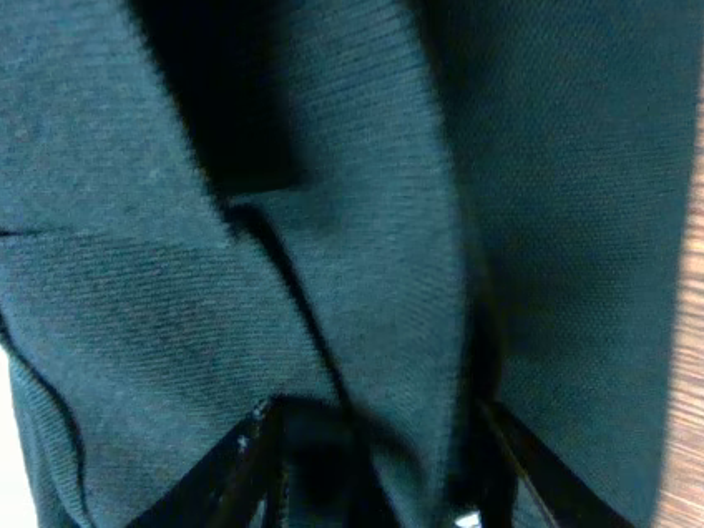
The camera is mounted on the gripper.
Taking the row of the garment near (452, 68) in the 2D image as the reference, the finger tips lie below it.
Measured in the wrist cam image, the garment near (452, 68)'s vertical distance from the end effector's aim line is 2 inches up.
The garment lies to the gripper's right.
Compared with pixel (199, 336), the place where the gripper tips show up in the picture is lower.
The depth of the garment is 4 inches.
